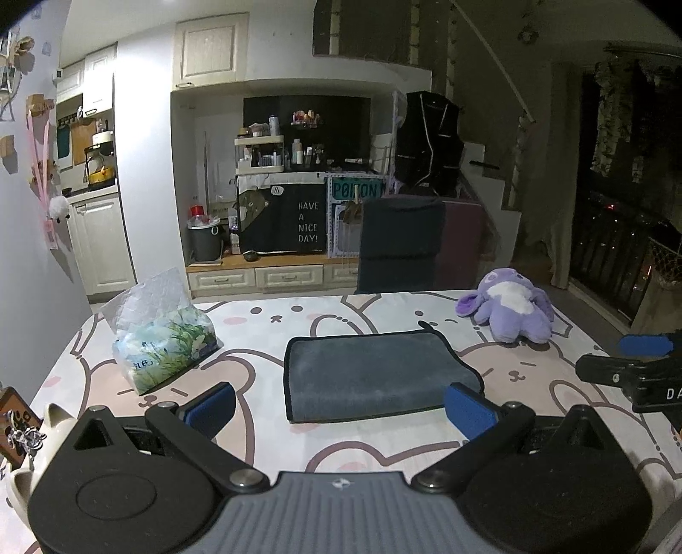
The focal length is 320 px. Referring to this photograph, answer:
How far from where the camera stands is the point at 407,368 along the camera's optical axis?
50.2 centimetres

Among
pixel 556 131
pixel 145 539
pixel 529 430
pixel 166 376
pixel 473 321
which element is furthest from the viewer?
pixel 556 131

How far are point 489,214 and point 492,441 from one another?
256.7cm

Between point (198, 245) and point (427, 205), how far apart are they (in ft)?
5.270

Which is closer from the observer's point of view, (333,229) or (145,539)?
(145,539)

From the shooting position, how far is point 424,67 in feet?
5.291

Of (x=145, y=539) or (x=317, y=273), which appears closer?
(x=145, y=539)

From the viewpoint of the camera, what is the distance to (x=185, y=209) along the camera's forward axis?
6.570 ft

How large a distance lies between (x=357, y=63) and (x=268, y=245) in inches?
55.67

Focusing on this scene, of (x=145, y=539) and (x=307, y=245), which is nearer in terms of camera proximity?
(x=145, y=539)

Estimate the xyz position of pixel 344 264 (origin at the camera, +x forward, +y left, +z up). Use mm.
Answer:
(2271, -33, 337)

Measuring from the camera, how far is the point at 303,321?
0.639 metres

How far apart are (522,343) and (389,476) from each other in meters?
0.648

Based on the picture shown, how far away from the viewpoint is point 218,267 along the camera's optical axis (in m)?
2.132

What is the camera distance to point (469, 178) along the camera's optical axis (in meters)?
2.053

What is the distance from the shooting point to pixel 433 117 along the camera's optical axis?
5.772ft

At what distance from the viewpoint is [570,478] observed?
48mm

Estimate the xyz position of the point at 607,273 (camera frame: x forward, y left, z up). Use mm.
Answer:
(2135, -2451, 345)

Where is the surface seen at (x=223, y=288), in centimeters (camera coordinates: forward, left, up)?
(221.6, 84.6, 16.9)

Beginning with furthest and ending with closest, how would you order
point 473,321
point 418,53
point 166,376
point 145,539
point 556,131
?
point 556,131 → point 418,53 → point 473,321 → point 166,376 → point 145,539

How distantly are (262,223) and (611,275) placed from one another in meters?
3.016

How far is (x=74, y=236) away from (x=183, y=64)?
1.499m

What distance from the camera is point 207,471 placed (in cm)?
6.2
